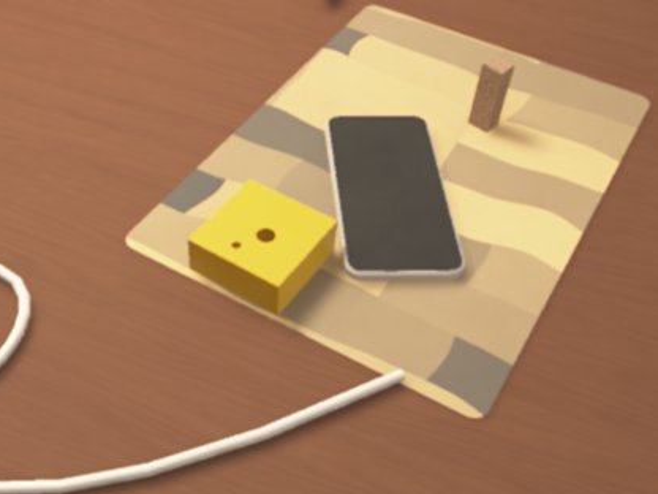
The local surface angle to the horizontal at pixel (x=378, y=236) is 0 deg.
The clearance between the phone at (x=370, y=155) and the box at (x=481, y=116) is 3.3 cm.
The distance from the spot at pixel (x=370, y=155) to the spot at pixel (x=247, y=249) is 14.1 cm.
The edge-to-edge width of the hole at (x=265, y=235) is 1.2 cm.
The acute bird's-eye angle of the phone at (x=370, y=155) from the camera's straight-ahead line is 10 deg.
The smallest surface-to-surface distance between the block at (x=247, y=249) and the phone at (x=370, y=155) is 0.4 cm.
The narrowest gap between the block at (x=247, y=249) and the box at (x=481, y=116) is 17.1 cm.
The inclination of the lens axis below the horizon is 46 deg.
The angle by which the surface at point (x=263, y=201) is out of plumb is 90 deg.
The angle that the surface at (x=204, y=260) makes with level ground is 90 deg.
